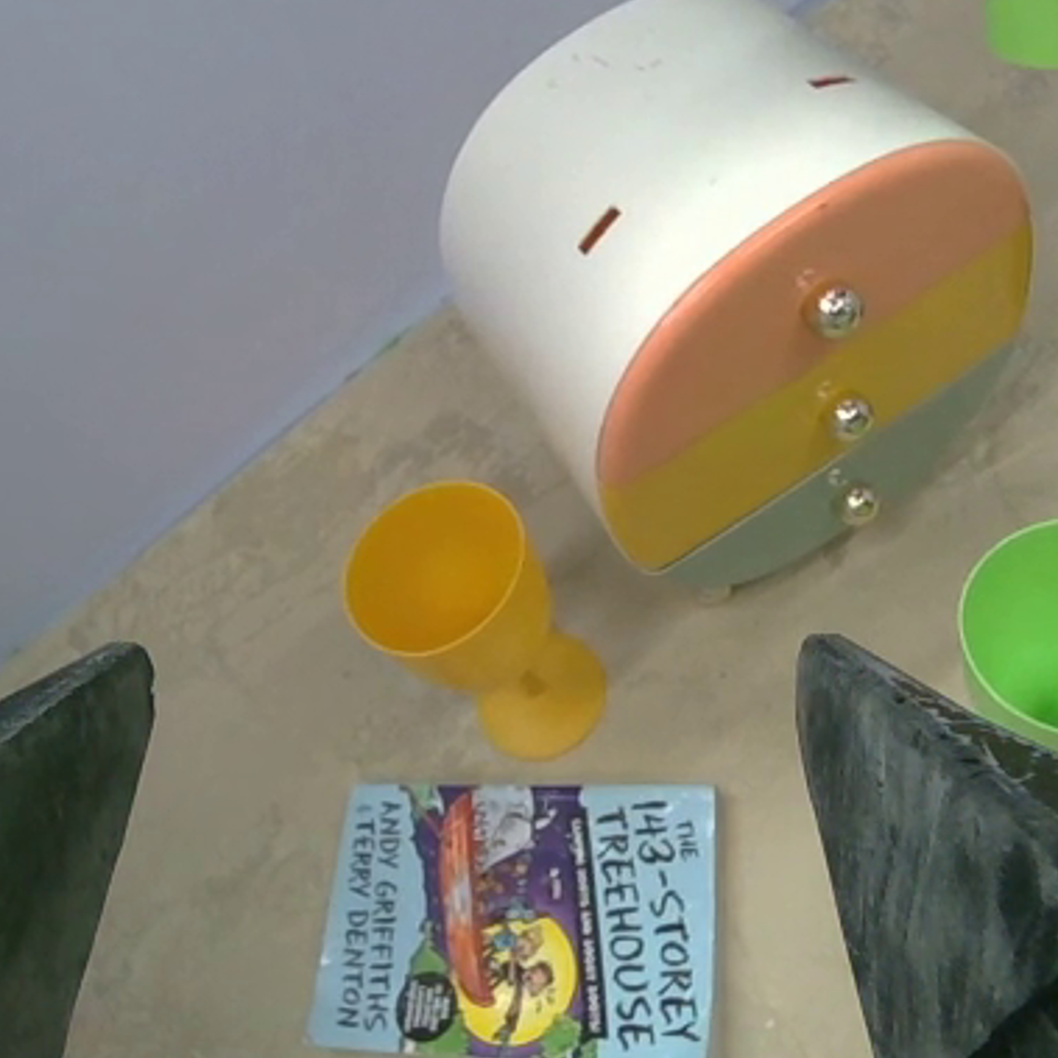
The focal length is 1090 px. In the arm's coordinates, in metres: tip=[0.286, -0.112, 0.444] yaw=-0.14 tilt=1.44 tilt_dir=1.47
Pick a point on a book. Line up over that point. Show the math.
Book: at (506, 925)
Where the gripper would land: (790, 1047)
Error right in the image ≈ -0.128 m
Error up in the image ≈ 0.058 m
Image right, in the arm's axes = (cos(yaw), sin(yaw)) = (cos(-0.14), sin(-0.14)) = (0.990, -0.140)
Image up, in the arm's axes = (-sin(yaw), cos(yaw)) = (0.140, 0.990)
Move = error right × image right + error up × image up = -0.128 × (0.990, -0.140) + 0.058 × (0.140, 0.990) = (-0.119, 0.075) m
New position = tip + move = (0.286, -0.112) + (-0.119, 0.075) = (0.167, -0.037) m
Distance to move = √((-0.119)² + 0.075²) = 0.141 m
Lined up already (within 0.02 m)? 0.141 ≥ 0.02, so no
